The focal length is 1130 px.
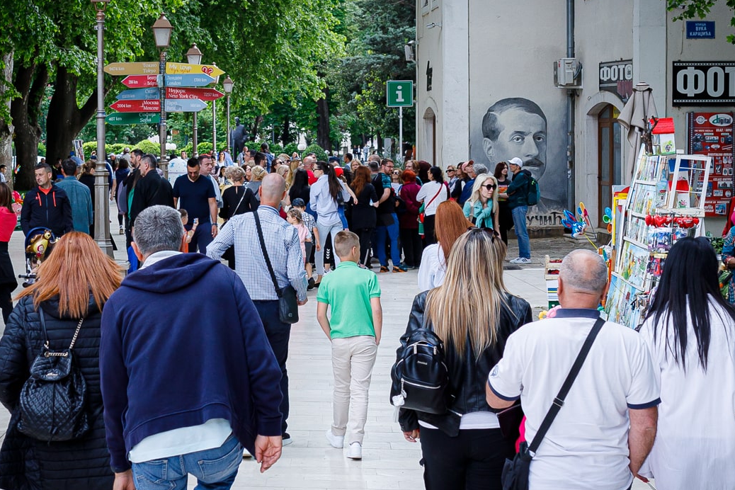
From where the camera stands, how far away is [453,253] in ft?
15.9

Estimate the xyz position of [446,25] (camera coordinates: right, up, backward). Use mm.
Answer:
(1842, 5112, -26279)

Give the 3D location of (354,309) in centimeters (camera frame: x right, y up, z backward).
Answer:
(-9, -43, -753)

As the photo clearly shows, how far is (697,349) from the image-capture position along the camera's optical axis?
4.42 meters

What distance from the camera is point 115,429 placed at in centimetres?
416

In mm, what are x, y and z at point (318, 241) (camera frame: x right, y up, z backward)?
(-727, 48, -16858)

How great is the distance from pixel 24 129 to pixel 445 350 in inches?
1300

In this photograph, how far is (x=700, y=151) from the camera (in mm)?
20148

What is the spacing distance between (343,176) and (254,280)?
11.4m

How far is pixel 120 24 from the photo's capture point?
24744 millimetres

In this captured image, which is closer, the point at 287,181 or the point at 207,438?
the point at 207,438

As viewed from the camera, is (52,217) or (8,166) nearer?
(52,217)

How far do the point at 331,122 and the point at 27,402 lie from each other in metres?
64.3

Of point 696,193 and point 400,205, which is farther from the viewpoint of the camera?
point 400,205

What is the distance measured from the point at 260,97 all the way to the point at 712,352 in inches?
1553

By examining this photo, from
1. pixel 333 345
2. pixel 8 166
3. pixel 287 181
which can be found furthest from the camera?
pixel 8 166

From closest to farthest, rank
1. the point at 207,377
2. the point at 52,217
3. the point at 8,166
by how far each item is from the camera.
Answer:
the point at 207,377 → the point at 52,217 → the point at 8,166

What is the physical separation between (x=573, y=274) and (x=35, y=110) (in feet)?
116

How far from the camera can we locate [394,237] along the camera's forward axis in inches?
762

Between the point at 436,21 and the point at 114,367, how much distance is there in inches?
984

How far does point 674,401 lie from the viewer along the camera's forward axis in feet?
14.5

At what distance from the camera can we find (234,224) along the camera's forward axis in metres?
7.85

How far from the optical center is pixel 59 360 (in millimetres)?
4604
